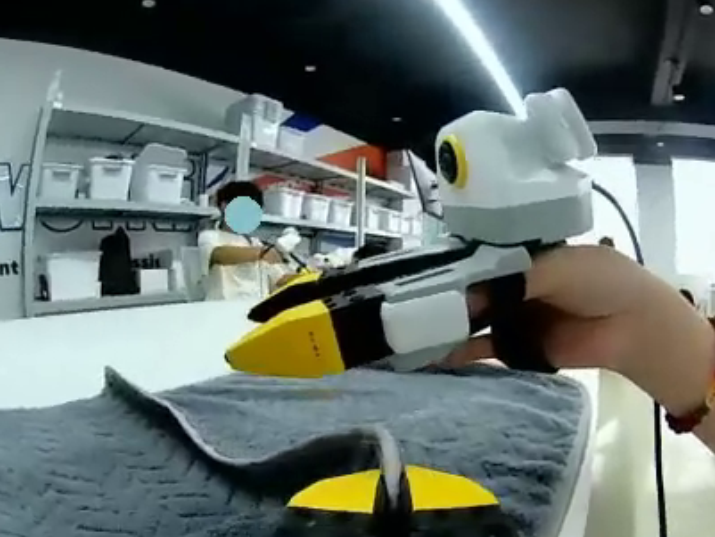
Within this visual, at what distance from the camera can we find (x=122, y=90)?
229.9cm

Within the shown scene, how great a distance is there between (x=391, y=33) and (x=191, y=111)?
1.78 m

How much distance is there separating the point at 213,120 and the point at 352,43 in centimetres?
137.1

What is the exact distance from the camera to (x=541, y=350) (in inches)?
7.07

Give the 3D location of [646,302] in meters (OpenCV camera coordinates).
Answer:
(0.140, 0.013, 0.144)

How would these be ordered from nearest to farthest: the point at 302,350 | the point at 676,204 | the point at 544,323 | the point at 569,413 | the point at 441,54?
the point at 302,350, the point at 544,323, the point at 569,413, the point at 441,54, the point at 676,204

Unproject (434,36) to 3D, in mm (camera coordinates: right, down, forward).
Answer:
(589, -1942, 2668)

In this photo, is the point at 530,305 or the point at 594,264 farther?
the point at 530,305

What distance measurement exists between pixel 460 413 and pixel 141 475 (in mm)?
231

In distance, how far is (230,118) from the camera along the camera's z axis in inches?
113.20

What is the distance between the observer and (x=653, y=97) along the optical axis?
9.606ft

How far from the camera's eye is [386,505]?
89 millimetres

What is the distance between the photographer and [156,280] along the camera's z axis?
93.30 inches

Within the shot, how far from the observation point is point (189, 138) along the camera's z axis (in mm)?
2425

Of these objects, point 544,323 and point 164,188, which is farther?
point 164,188

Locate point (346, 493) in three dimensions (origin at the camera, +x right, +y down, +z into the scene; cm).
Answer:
(-0.4, 6.0, 9.0)

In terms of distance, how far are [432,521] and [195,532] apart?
0.368ft

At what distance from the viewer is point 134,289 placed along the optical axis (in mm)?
2226

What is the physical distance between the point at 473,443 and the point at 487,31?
11.033ft

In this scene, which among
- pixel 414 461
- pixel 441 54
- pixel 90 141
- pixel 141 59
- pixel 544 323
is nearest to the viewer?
pixel 544 323

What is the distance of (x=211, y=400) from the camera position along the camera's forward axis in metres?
0.29

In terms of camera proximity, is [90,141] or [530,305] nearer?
[530,305]

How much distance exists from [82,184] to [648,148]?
624.7 centimetres
